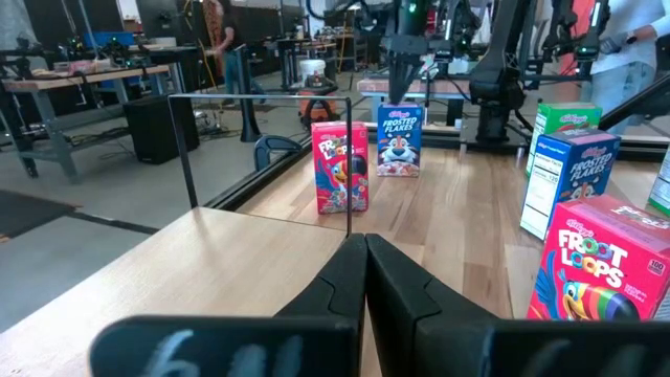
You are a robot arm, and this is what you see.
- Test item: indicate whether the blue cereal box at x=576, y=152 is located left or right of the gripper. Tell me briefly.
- I'm going with right.
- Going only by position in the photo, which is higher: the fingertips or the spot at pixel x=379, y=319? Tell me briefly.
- In the photo, the fingertips appear higher than the spot at pixel x=379, y=319.
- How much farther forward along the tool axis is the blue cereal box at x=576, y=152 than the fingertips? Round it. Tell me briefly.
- 24cm ahead.
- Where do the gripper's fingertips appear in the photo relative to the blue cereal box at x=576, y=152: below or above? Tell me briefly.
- In the photo, the gripper's fingertips are below the blue cereal box at x=576, y=152.
